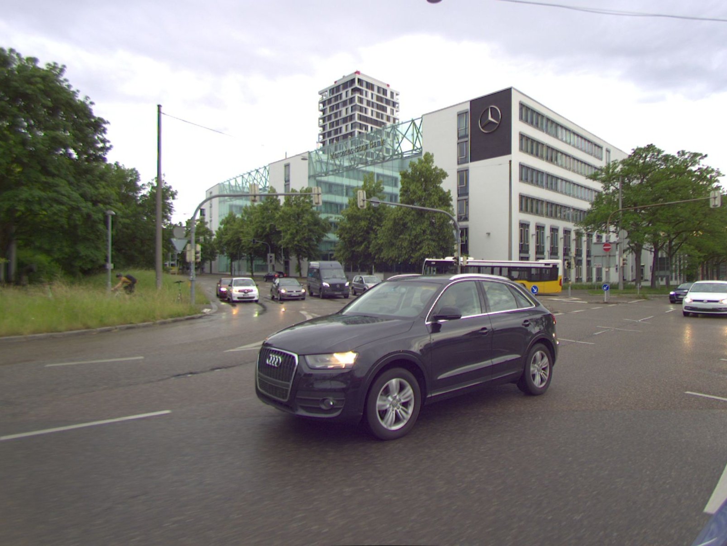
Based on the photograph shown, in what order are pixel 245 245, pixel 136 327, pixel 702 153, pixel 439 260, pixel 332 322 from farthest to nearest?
pixel 245 245, pixel 702 153, pixel 439 260, pixel 136 327, pixel 332 322

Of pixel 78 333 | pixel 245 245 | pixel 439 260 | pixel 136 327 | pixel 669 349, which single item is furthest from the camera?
pixel 245 245

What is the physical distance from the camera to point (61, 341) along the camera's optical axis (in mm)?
12033

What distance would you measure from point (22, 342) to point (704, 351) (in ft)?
51.1

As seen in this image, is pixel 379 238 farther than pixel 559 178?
No

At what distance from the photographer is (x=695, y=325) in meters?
13.7

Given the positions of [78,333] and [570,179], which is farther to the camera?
[570,179]

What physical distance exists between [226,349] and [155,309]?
8.03m

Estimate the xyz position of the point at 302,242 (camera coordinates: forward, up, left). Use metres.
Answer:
(66.70, 4.27, 8.87)

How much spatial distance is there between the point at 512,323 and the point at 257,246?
71.7m

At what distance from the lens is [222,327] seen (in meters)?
14.8

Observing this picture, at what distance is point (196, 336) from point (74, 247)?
16227mm

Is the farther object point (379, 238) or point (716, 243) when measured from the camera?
point (716, 243)

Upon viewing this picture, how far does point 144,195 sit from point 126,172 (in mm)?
3789

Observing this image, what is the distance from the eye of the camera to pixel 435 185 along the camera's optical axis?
1948 inches

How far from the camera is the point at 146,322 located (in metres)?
15.6

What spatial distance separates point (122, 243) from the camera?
47405 millimetres

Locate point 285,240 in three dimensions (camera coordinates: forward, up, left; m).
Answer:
(66.84, 4.54, 11.42)

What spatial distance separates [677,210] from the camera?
50.3 m

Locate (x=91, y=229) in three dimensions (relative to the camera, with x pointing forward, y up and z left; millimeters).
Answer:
(24484, 2228, 14285)

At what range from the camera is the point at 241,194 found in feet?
78.8

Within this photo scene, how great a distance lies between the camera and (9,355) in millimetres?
9661

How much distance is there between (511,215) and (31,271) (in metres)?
43.1
